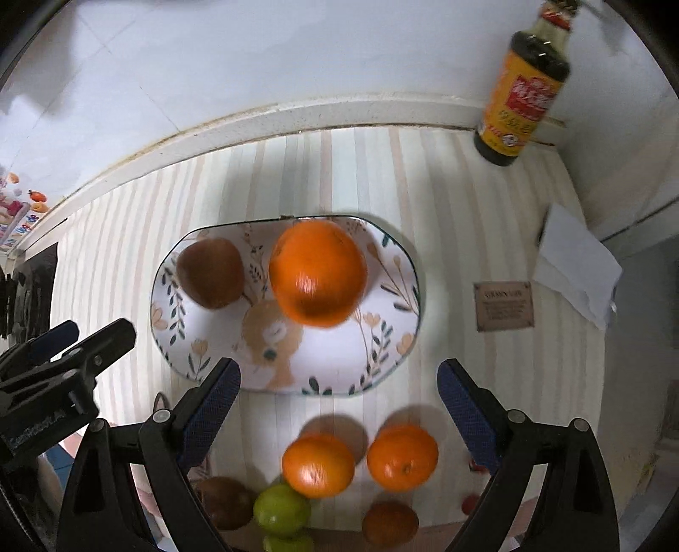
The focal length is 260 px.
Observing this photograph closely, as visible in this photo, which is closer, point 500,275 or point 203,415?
point 203,415

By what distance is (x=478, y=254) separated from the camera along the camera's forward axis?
24.0 cm

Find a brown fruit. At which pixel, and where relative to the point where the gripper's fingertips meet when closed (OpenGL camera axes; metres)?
(225, 501), offset (-0.110, -0.169, -0.045)

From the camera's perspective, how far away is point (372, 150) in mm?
273

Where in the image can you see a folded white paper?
[577, 272]

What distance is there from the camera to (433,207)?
0.833ft

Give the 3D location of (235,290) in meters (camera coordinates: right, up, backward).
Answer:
(-0.090, -0.001, -0.221)

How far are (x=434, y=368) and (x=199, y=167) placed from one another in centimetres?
37.8

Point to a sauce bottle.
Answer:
(522, 89)

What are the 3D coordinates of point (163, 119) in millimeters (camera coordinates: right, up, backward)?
(-228, 221, -231)

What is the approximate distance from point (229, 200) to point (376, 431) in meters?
0.297

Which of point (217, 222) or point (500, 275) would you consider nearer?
point (500, 275)

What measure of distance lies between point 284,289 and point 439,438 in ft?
0.658

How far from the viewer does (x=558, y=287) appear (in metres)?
0.210

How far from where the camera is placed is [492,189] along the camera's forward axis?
25.1 cm

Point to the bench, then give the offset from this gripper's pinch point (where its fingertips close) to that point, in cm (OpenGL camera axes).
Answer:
[127,238], offset (-31.7, 11.3, -16.7)

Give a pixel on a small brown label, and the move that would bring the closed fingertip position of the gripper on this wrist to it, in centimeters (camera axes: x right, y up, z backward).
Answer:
[504,306], offset (16.7, 1.9, -9.9)

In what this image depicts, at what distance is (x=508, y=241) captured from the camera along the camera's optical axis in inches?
9.41

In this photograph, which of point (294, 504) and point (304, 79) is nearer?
point (294, 504)

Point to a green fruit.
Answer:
(282, 510)

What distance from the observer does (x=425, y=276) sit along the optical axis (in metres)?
0.243

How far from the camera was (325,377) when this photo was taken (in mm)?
219

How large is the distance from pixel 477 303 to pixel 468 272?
0.104 feet
